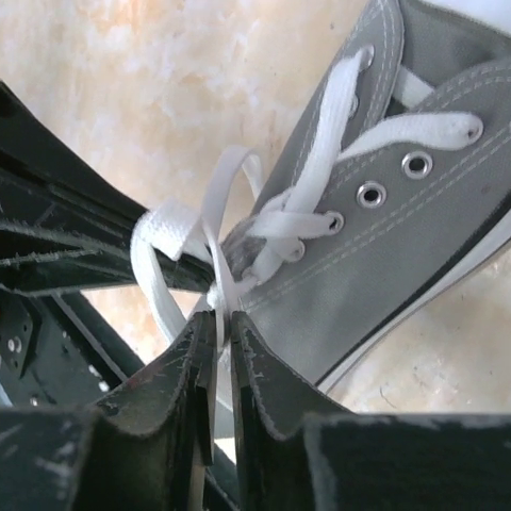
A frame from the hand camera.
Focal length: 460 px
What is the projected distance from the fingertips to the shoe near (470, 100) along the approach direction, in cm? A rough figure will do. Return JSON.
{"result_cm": 4}
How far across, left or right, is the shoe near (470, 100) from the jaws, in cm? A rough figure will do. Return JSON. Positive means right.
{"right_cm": 7}
